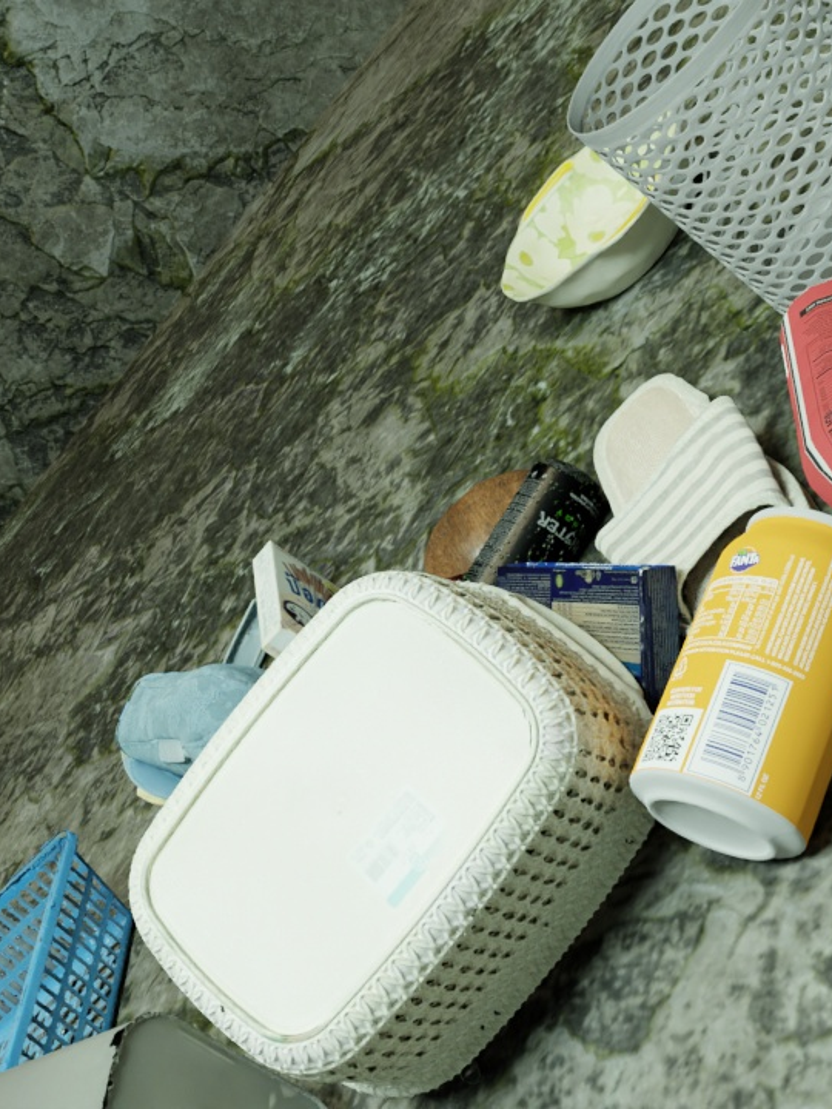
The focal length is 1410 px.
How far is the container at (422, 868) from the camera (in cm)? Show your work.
Edges: (572, 625), (236, 1047)
True span across the view ≈ 25.0 cm
Span in the image = √((572 - 236)² + (1047 - 625)²) = 539 px
Depth = focal length × true span / span in the image = 1410 × 25.0 / 539 = 65.4 cm
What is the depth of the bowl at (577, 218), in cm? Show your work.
Edges: (618, 172), (509, 298)
True span across the view ≈ 13.1 cm
Span in the image = √((618 - 509)² + (298 - 172)²) = 167 px
Depth = focal length × true span / span in the image = 1410 × 13.1 / 167 = 110.6 cm
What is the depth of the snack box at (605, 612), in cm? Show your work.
Edges: (498, 567), (661, 694)
True span across the view ≈ 11.3 cm
Span in the image = √((661 - 498)² + (694 - 567)²) = 207 px
Depth = focal length × true span / span in the image = 1410 × 11.3 / 207 = 77.0 cm
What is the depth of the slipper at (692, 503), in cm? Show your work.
Edges: (661, 374), (687, 620)
True span across the view ≈ 14.0 cm
Span in the image = √((687 - 661)² + (620 - 374)²) = 247 px
Depth = focal length × true span / span in the image = 1410 × 14.0 / 247 = 79.9 cm
